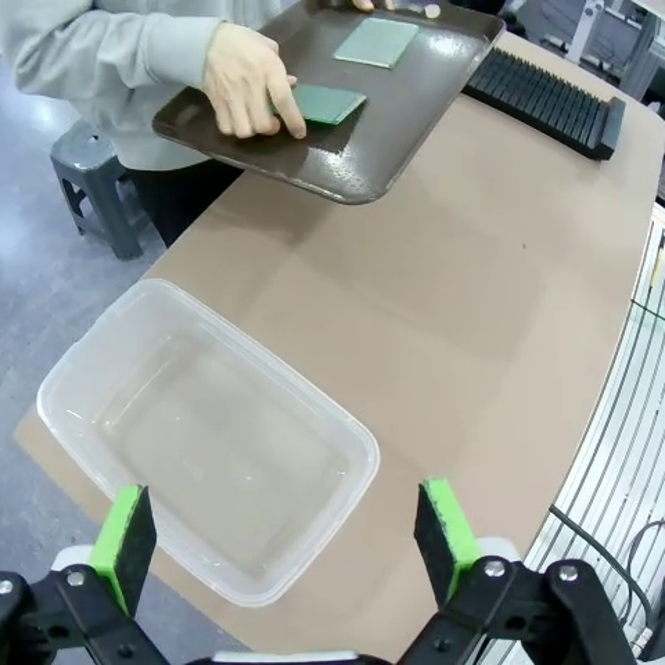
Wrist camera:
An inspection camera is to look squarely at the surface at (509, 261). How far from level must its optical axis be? 90°
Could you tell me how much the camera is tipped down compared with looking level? 65°
